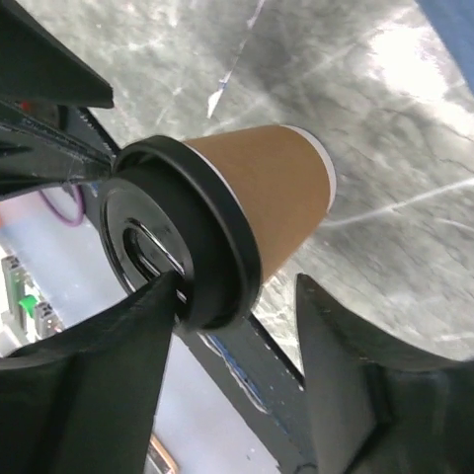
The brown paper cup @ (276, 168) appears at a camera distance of 168 mm.
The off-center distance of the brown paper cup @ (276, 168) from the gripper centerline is 17 mm to the right.
